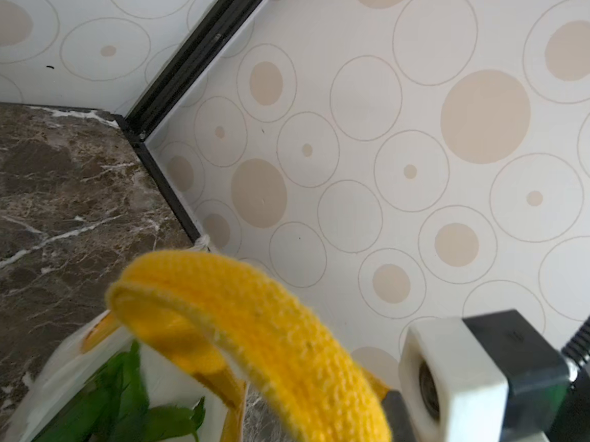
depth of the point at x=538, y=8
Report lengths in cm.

33.5 cm

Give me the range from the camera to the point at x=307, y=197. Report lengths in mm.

534 mm

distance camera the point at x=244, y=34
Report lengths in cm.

53.4 cm

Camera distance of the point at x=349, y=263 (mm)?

520 mm

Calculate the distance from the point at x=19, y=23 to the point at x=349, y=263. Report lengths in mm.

455 mm

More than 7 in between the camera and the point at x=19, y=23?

yes

